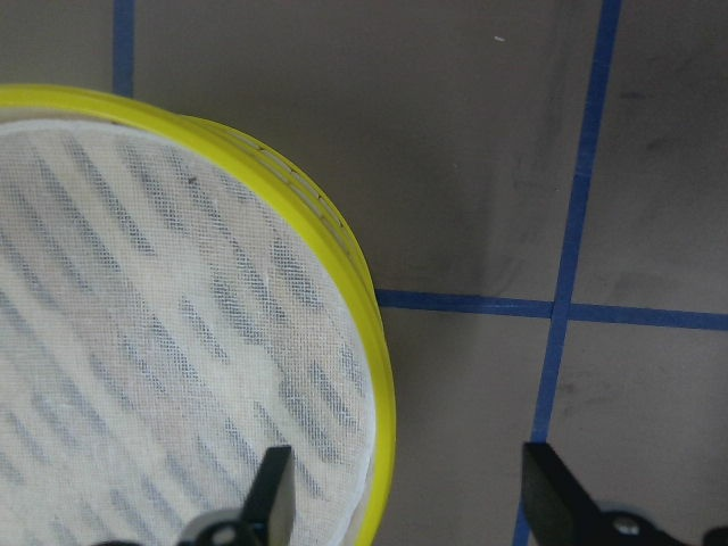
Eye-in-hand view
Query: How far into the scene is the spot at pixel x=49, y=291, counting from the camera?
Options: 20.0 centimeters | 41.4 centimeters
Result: 20.0 centimeters
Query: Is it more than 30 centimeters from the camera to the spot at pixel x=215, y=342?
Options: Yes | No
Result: No
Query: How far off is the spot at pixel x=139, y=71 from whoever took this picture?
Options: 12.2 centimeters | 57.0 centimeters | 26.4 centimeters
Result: 26.4 centimeters
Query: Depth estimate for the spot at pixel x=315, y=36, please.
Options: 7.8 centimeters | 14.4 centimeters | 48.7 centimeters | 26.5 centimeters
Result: 26.5 centimeters
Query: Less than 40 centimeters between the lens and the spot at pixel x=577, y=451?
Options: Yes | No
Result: Yes
